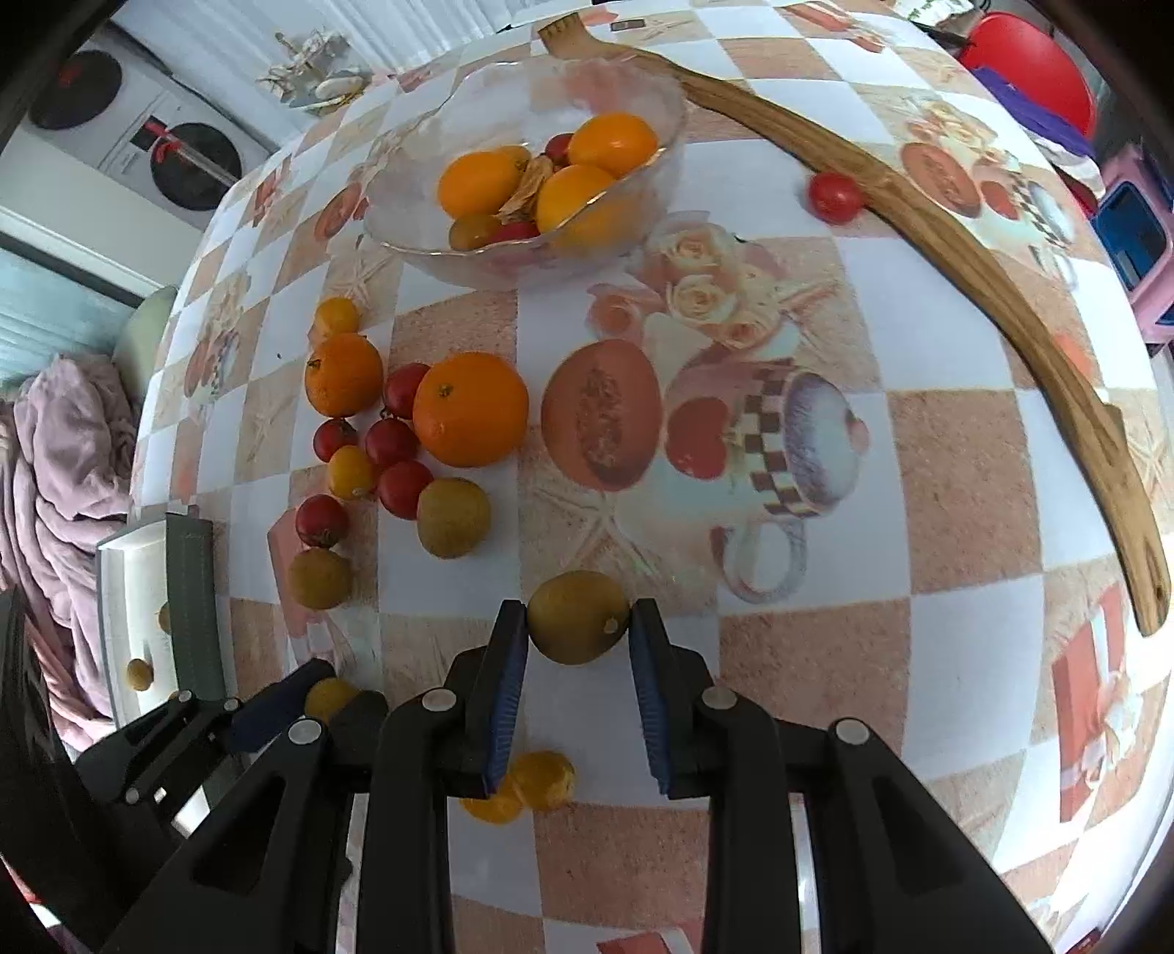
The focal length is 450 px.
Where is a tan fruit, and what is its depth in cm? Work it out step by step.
Pixel: (454, 511)
Edge pixels: (454, 478), (454, 558)
Span in pixels = 558 - 478 = 80 px
Physical span: about 2.6 cm
Distance = focal length * physical span / span in pixels = 450 * 2.6 / 80 = 14.6 cm
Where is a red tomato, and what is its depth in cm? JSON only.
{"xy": [833, 194], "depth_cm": 11.6}
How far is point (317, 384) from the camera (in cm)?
15.7
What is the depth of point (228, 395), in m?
0.230
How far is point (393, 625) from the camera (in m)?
0.162
